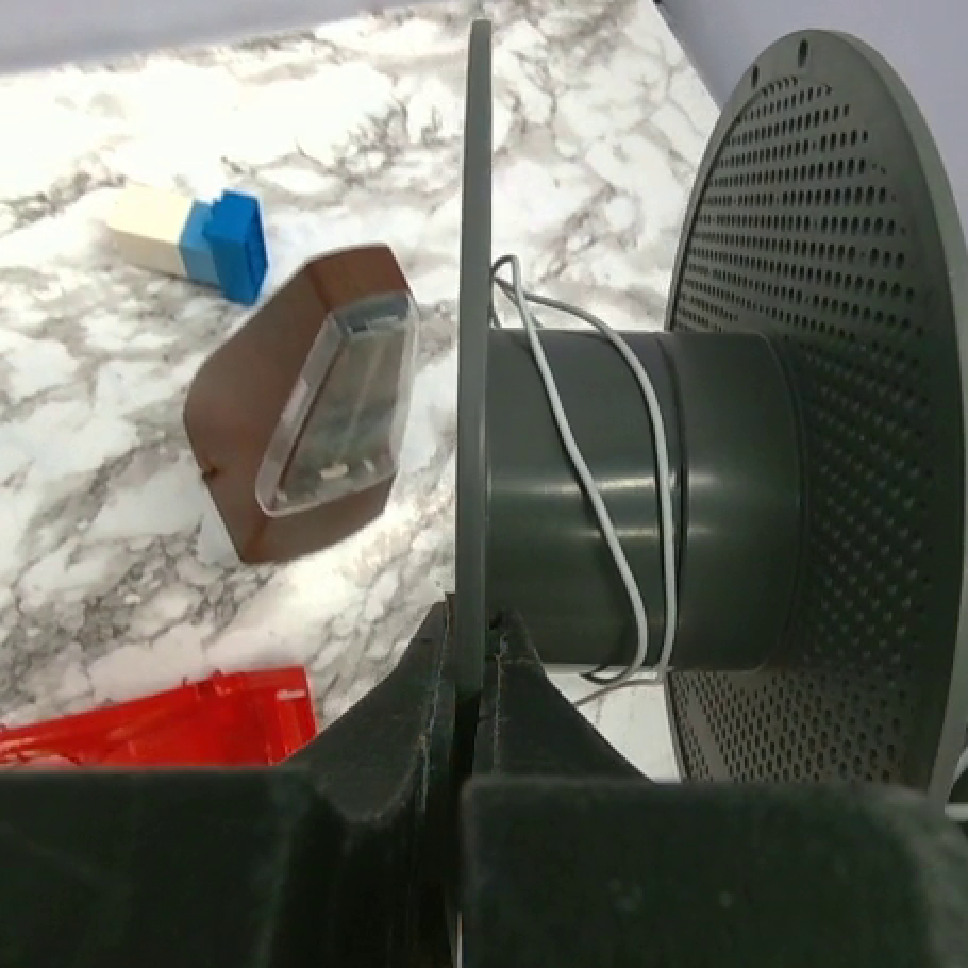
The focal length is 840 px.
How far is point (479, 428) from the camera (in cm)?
10.5
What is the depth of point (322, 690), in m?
0.478
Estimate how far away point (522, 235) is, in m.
0.628
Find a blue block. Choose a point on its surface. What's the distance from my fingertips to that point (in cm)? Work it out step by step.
Where the fingertips would meet: at (480, 626), depth: about 14.9 cm
Blue block: at (235, 232), depth: about 45.8 cm
Ahead = object depth - fingertip depth = 45.8 - 14.9 = 30.9 cm
Right of the fingertips: about -14.9 cm
Down from the fingertips: about -17.8 cm
Straight-line distance = sqrt(ahead^2 + right^2 + down^2) = sqrt(30.9^2 + (-14.9)^2 + (-17.8)^2) = 38.6 cm
